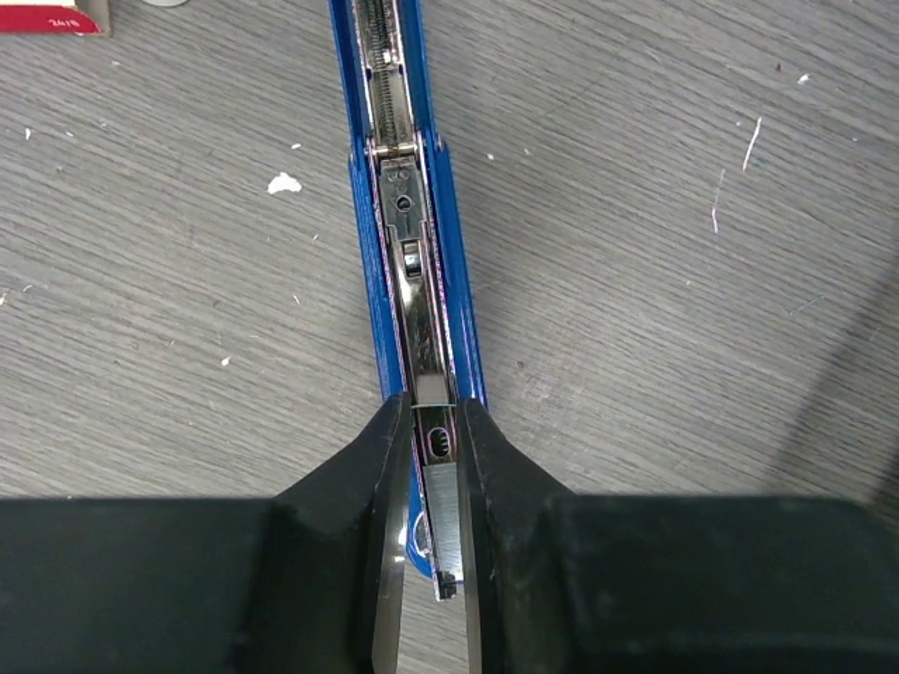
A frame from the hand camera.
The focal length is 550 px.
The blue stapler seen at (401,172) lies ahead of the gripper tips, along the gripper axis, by 5.1 centimeters.
